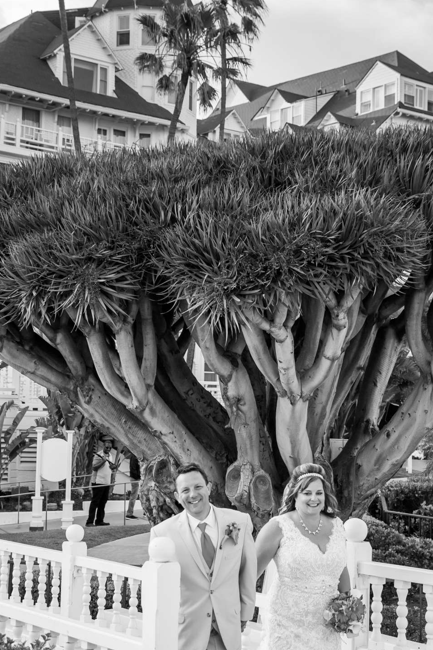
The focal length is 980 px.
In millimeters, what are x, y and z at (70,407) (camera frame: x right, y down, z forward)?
(-3470, 1949, 23415)

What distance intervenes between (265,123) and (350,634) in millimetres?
41351

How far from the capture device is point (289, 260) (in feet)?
26.3

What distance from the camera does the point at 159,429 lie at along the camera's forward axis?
33.5 feet

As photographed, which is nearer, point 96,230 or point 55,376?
point 96,230

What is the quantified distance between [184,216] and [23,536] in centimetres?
1137

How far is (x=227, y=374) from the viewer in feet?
32.1

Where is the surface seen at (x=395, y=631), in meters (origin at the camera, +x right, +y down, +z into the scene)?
(1.74, 2.98, 9.43)

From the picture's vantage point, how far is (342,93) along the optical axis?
43.2 meters

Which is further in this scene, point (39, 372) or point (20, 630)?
point (39, 372)

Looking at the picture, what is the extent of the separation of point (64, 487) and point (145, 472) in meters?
16.2

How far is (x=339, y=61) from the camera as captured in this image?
6651 centimetres

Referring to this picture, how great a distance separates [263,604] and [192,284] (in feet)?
9.74

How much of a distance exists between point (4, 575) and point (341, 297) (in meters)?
4.08

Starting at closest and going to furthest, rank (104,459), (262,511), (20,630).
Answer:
(20,630), (262,511), (104,459)

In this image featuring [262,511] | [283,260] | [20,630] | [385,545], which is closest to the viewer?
[20,630]

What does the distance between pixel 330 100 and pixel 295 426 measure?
35.6 meters

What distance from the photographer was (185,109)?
41518mm

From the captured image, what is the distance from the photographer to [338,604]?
5.64 metres

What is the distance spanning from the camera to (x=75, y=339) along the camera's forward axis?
10.6 metres

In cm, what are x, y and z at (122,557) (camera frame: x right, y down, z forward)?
(-140, 346, 1466)

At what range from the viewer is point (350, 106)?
42.3 metres

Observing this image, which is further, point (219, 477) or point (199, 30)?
point (199, 30)
